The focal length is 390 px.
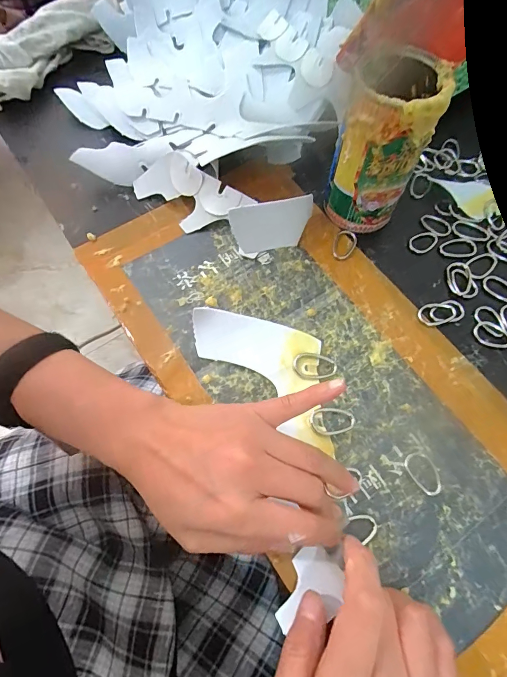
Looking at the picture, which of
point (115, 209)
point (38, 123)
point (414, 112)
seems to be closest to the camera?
point (414, 112)

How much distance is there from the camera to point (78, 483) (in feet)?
1.178

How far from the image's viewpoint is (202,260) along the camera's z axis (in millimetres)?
340

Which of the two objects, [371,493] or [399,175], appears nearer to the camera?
[371,493]

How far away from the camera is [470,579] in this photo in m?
0.242

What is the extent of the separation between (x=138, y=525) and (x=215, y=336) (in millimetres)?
197

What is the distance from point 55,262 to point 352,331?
3.936 ft

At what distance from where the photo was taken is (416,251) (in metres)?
0.352

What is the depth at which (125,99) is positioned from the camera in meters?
0.408

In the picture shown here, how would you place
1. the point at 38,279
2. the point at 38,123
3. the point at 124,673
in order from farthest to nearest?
the point at 38,279, the point at 38,123, the point at 124,673

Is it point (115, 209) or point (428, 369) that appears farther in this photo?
point (115, 209)

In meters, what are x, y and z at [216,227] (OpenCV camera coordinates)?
(-0.034, -0.102, 0.356)

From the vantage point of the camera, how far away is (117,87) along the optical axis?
0.415m

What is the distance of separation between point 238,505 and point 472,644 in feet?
0.547

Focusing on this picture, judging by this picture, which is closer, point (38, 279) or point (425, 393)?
point (425, 393)

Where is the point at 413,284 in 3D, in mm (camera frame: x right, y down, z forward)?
(139, -47, 336)

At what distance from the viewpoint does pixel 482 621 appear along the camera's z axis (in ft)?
0.761

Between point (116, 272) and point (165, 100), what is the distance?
20.0cm

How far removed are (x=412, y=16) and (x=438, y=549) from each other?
345 mm

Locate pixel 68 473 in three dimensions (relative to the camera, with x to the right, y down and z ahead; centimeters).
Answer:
(-17.4, 12.7, 36.1)

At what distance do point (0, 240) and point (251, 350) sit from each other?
142.3 centimetres

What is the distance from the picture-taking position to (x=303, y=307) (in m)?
0.322

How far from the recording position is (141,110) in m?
0.397
